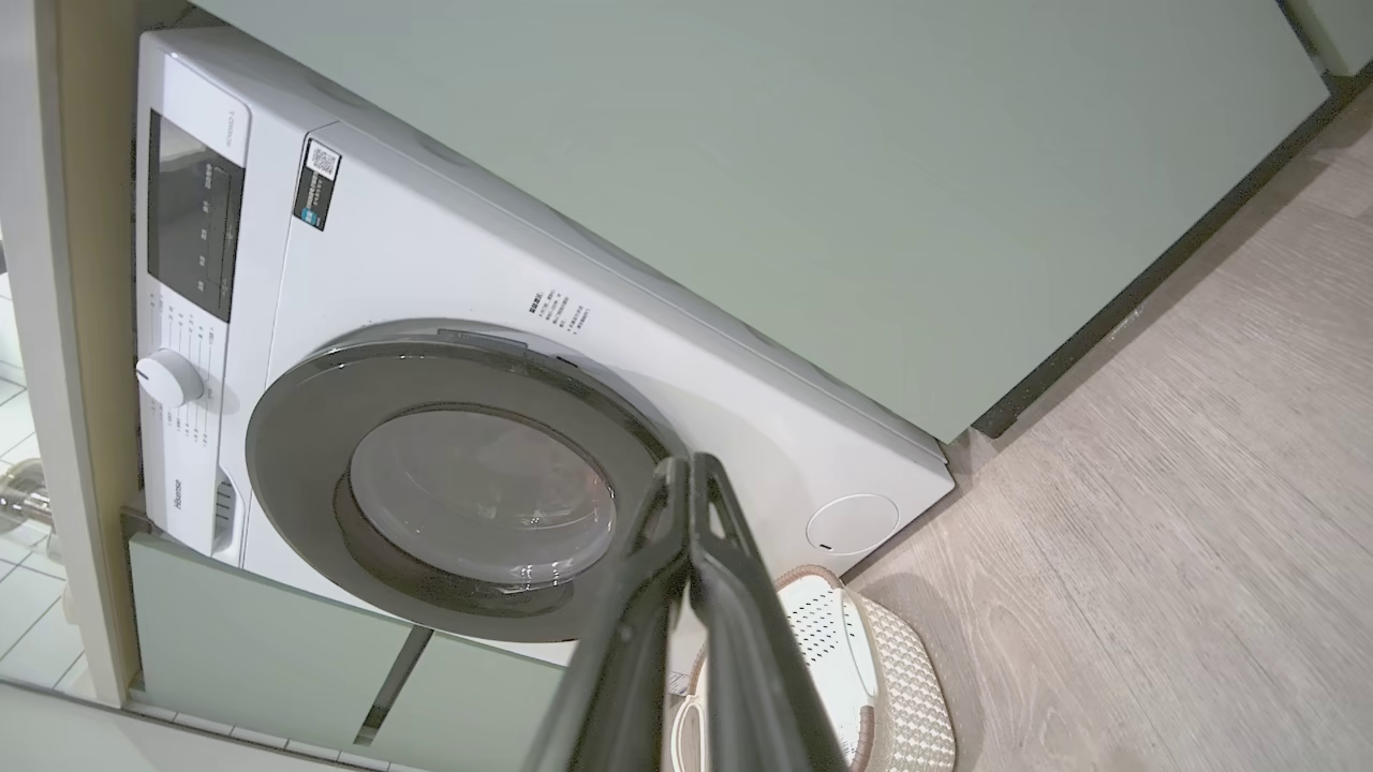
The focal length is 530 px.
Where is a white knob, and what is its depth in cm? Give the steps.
Location: (171, 377)
Edges: (156, 352), (181, 404)
Size in the image = √((181 - 156)² + (404 - 352)²) = 58 px
Actual size ≈ 5.5 cm
Distance = focal length · actual size / size in the image = 530 · 5.5 / 58 = 50.3 cm
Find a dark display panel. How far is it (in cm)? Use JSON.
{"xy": [193, 231], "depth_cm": 42.8}
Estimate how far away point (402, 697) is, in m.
0.862
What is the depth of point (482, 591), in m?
0.672
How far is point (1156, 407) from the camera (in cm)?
47.1
